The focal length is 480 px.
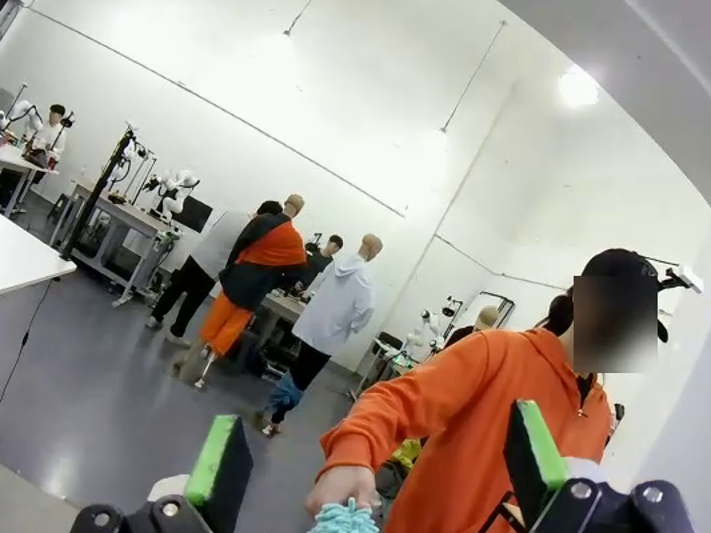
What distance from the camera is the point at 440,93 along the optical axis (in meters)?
5.719

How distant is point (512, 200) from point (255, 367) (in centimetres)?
390.4

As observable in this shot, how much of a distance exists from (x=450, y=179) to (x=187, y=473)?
4.717m

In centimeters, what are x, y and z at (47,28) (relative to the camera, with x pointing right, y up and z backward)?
(-395.4, 311.1, -481.1)

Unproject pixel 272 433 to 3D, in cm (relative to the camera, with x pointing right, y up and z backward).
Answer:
(-59.5, -121.5, -333.3)

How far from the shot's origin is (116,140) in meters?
5.177

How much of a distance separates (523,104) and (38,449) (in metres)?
6.272

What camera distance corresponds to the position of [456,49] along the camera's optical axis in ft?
18.551

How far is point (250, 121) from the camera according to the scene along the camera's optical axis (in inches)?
213.81

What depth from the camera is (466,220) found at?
603.5 centimetres

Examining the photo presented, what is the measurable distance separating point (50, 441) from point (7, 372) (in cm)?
53.3

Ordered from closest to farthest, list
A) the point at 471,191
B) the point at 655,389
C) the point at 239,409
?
the point at 655,389 → the point at 239,409 → the point at 471,191

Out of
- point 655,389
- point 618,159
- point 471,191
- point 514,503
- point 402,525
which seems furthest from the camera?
point 471,191

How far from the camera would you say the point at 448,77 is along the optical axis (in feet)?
18.703

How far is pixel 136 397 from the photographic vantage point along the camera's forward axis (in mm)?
2691

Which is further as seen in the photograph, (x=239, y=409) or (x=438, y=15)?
(x=438, y=15)

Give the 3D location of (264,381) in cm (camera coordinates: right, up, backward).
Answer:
(-83.0, -106.0, -430.4)

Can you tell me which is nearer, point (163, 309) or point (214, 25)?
point (163, 309)

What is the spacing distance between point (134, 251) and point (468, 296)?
4095 mm

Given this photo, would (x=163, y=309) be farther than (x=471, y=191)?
No

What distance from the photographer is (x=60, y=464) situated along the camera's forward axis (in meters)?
1.706

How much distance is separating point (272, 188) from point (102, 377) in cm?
339.9

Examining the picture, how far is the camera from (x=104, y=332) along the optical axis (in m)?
3.256
